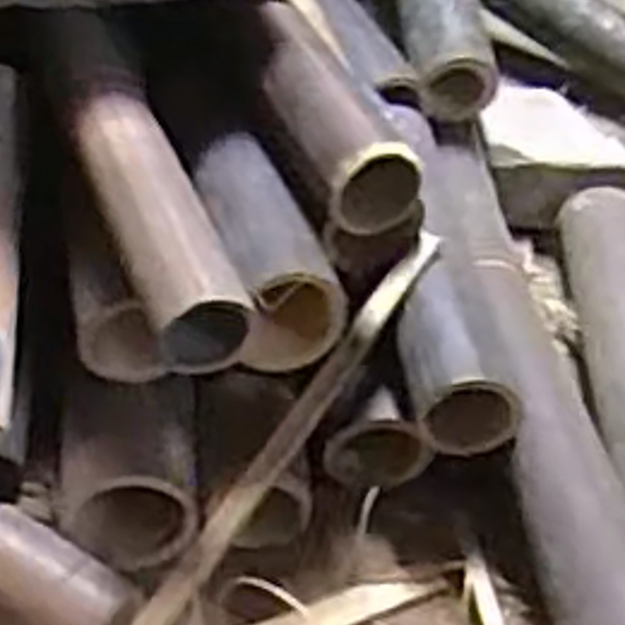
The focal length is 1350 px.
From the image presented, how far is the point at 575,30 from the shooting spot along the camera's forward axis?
1.180 metres

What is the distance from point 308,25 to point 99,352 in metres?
0.245

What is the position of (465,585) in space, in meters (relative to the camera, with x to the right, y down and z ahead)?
(0.085, 0.151, 0.777)

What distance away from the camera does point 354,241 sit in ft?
2.466

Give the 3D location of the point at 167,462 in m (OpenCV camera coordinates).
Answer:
(-0.079, 0.081, 0.736)

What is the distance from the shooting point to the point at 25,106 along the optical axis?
837 mm

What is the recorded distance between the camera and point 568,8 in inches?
46.15

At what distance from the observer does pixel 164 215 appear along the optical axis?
26.80 inches

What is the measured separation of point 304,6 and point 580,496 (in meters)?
0.347

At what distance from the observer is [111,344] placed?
73.9cm

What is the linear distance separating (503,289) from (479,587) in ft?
0.692

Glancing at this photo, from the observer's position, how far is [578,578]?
72.6cm

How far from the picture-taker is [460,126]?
1.015 m

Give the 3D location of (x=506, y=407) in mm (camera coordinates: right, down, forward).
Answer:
(107, 52, 762)

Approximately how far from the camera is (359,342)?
2.583 ft

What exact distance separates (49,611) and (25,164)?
1.001 ft

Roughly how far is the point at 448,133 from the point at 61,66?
32.8 cm
